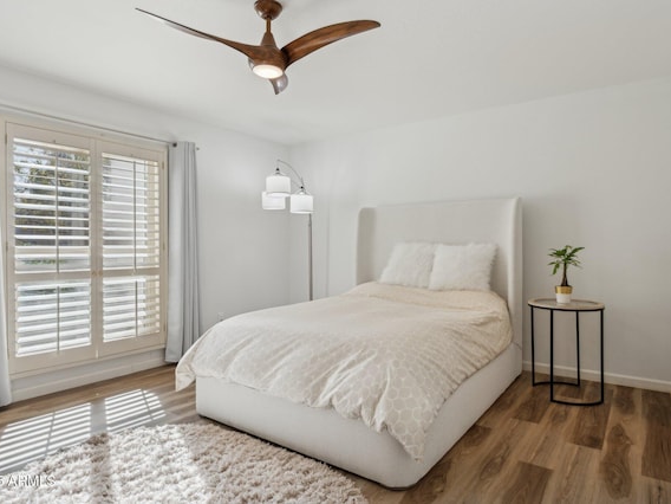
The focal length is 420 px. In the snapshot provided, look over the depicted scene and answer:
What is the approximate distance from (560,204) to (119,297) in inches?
153

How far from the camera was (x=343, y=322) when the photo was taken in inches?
101

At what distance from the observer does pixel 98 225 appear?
3.58m

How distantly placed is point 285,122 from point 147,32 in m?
1.95

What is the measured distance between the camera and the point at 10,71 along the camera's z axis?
10.3 feet

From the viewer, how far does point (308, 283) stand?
525cm

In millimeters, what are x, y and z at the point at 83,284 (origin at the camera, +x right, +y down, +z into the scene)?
(-2051, 264, 3496)

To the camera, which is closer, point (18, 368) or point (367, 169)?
point (18, 368)

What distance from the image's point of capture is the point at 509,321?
11.1 feet

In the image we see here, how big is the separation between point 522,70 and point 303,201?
240cm

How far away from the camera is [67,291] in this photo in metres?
3.40

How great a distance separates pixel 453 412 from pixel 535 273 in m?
1.92

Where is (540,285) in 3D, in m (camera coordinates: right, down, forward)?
(1.79, 0.29, 3.62)

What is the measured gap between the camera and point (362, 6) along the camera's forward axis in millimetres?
2284

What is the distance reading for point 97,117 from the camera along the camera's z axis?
3617mm

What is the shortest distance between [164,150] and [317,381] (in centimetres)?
299

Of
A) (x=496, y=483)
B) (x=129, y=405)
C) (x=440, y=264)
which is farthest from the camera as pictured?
(x=440, y=264)

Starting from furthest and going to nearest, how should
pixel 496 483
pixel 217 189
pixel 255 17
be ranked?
1. pixel 217 189
2. pixel 255 17
3. pixel 496 483

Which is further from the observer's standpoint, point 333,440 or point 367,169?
point 367,169

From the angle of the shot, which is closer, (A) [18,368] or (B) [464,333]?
(B) [464,333]

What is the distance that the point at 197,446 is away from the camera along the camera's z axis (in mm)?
2347

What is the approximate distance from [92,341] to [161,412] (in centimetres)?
110

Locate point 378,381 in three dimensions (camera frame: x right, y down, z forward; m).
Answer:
(0.20, 0.59, 1.92)
